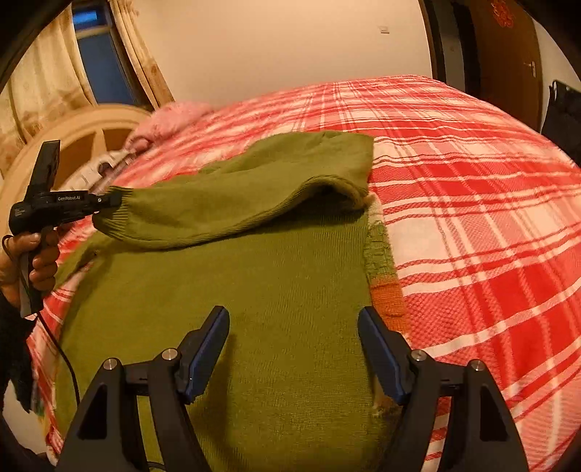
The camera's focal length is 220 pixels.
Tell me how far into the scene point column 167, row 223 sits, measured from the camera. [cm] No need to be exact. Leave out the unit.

23

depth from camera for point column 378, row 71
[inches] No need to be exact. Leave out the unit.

57

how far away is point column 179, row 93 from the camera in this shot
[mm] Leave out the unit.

1383

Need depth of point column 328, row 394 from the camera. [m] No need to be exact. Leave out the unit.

0.09

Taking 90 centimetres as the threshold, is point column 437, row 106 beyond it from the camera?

No.

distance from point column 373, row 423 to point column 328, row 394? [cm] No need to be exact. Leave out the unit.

3

